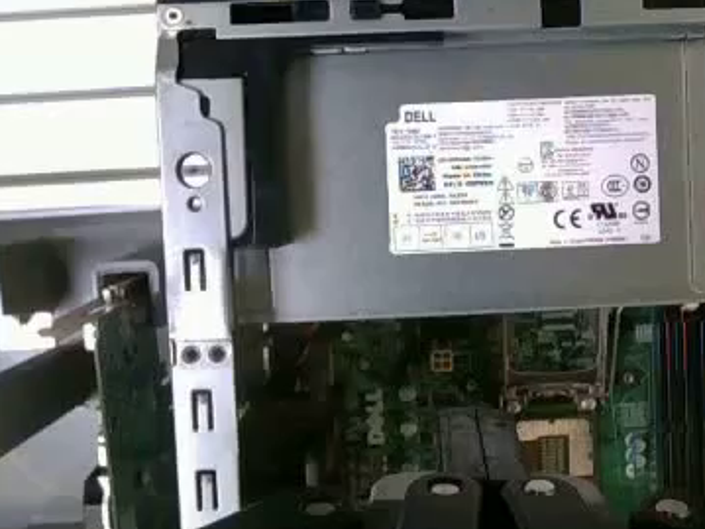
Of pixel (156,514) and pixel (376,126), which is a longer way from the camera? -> Pixel (156,514)
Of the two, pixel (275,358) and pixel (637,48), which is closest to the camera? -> Pixel (637,48)
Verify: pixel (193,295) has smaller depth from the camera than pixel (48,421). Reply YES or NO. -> YES
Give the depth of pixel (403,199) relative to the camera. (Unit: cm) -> 22.1 cm
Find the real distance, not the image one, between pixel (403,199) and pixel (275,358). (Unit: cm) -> 10.0 cm
